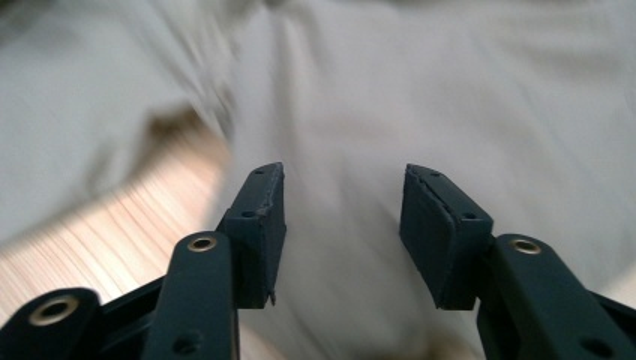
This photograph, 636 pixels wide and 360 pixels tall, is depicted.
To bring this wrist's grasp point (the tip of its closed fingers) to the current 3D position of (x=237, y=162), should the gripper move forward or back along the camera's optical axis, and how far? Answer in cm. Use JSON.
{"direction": "forward", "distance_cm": 5.6}

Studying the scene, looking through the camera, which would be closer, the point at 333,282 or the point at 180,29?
the point at 333,282

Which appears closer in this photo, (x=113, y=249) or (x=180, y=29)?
(x=113, y=249)

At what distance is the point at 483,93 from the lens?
0.19m

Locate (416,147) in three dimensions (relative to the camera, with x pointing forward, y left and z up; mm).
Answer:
(172, -52, 17)

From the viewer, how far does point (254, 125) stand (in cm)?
17.9

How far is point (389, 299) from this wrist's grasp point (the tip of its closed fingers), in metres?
0.05

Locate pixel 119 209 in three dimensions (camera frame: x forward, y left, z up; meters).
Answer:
(0.156, 0.095, -0.014)

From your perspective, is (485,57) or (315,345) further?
(485,57)

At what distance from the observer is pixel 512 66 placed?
0.656 ft

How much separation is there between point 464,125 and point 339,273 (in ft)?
0.35

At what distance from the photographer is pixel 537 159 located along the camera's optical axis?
16.7cm

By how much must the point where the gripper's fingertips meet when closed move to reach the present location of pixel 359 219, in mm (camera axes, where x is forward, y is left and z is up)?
(40, -11, -12)

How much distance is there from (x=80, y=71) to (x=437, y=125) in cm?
21.7

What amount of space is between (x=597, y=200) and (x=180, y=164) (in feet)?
0.68

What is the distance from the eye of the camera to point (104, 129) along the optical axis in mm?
179

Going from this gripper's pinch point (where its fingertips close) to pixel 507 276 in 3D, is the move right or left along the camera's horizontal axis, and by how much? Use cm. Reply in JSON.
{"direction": "right", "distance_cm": 2.9}

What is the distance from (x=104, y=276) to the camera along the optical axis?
0.14m

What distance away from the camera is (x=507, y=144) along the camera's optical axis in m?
0.17

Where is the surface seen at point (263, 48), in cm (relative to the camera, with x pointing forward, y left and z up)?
(20.9, 3.5, 8.4)

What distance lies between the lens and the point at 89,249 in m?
0.15

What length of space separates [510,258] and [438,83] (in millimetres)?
151

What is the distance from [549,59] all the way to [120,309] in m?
0.25

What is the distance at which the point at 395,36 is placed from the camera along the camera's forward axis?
21.5 centimetres
